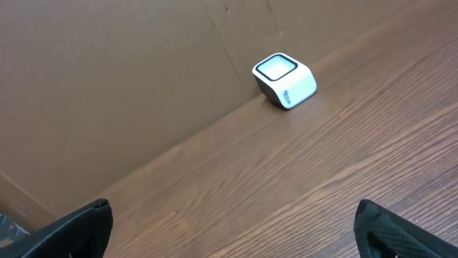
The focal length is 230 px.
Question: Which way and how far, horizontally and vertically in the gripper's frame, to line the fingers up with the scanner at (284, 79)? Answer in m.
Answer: You'd move 0.113 metres to the right and 0.048 metres down.

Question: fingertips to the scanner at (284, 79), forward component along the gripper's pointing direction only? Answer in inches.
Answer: Around 16.1 inches to go.

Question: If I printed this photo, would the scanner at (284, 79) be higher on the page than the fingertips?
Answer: Yes.

